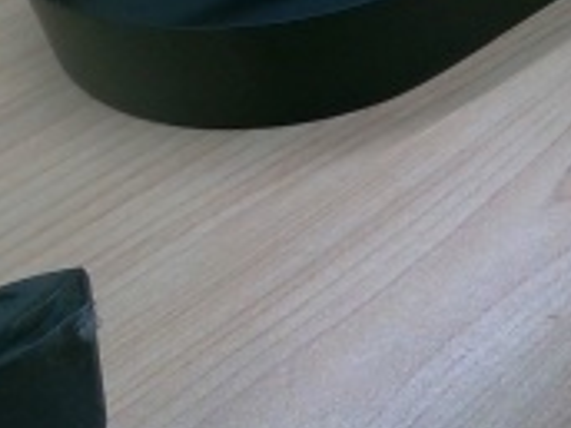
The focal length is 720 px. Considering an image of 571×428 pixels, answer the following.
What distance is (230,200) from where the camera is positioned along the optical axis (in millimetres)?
179

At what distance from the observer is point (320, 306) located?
0.500 ft

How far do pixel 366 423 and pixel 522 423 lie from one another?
0.029m

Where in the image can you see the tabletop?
(469, 290)

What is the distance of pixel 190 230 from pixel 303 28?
55mm

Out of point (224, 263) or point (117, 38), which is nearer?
point (224, 263)

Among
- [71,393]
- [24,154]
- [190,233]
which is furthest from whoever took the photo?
[24,154]

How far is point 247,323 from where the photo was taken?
153 mm

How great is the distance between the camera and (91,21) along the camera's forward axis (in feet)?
0.620

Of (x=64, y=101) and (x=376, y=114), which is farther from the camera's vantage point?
(x=64, y=101)

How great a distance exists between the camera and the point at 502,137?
0.584 ft

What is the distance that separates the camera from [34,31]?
0.814 ft

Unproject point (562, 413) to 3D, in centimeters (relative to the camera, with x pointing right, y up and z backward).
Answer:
(5.1, -3.7, -12.6)

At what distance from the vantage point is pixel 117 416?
0.143 m

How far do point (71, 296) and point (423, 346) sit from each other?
7.6cm

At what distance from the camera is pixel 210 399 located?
0.142 meters

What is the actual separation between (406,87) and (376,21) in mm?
24

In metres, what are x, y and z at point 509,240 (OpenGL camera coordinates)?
(0.050, -0.006, -0.156)
